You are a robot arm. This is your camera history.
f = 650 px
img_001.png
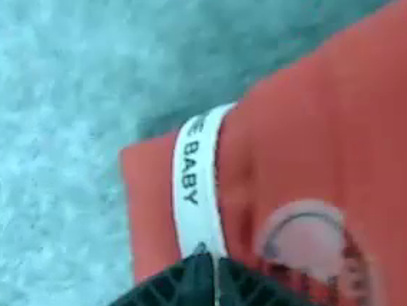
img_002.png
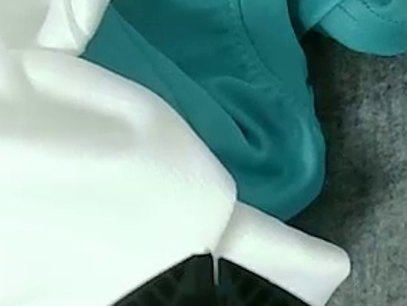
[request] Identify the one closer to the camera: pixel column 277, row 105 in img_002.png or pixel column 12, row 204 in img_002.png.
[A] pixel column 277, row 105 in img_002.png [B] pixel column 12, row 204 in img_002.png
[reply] B
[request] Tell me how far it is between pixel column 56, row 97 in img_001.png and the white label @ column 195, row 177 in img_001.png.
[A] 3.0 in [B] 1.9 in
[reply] B
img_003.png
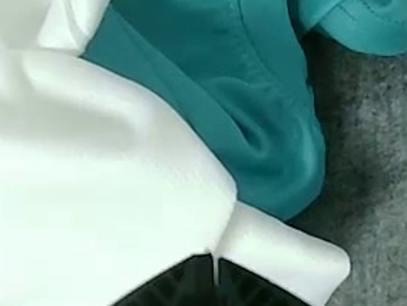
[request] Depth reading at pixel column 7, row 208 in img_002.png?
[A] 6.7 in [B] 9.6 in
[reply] A
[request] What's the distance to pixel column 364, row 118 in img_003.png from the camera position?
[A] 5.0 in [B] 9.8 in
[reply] B
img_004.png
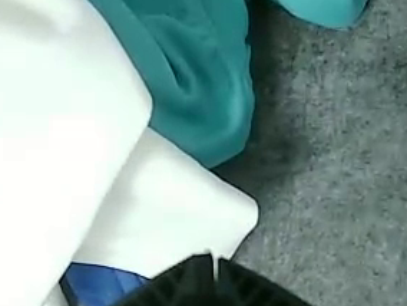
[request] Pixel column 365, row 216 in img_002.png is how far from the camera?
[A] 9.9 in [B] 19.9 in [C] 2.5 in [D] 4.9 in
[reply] A
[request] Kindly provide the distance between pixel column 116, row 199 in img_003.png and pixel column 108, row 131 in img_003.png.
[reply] 0.7 in
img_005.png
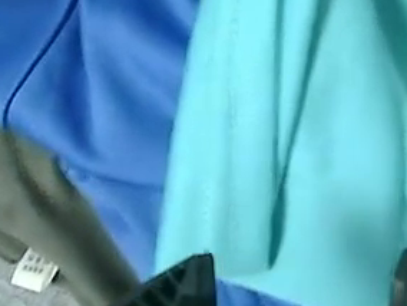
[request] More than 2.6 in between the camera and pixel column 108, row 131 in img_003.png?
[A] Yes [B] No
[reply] A
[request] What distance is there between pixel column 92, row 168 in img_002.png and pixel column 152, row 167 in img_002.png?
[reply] 0.6 in
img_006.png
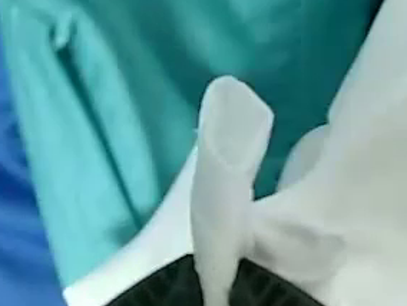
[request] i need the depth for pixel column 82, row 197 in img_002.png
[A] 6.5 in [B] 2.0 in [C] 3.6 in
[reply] A
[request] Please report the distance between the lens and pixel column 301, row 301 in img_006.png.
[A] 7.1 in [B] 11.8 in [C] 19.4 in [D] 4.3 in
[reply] D
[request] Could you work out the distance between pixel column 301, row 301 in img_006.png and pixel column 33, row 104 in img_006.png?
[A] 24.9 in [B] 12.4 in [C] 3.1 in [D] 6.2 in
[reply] C
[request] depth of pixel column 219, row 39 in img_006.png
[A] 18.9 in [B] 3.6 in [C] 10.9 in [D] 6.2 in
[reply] D
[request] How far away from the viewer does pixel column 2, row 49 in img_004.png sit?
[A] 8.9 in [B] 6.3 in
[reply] B
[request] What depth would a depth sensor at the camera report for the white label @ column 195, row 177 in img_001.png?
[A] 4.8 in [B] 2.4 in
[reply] A
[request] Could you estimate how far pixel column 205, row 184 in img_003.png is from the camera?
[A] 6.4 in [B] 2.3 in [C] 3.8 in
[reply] A
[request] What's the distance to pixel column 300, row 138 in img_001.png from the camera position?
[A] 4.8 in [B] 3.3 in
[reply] A
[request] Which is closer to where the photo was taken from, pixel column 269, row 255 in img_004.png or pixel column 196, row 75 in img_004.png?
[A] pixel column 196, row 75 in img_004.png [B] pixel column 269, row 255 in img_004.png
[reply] A
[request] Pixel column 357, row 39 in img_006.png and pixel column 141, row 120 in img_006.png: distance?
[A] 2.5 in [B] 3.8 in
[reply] A
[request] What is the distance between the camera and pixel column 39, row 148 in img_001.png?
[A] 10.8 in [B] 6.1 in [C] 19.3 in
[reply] B
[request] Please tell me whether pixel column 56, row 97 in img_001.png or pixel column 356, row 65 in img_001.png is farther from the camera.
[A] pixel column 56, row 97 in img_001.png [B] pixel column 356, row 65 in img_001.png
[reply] A
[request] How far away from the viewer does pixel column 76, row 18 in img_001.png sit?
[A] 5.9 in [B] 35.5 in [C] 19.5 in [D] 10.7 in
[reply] A
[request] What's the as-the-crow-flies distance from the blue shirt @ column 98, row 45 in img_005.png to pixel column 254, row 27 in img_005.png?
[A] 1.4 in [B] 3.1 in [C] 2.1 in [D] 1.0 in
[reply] C
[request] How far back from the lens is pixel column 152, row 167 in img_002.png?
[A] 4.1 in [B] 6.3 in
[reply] B
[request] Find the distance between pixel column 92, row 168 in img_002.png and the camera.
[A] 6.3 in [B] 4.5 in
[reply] A
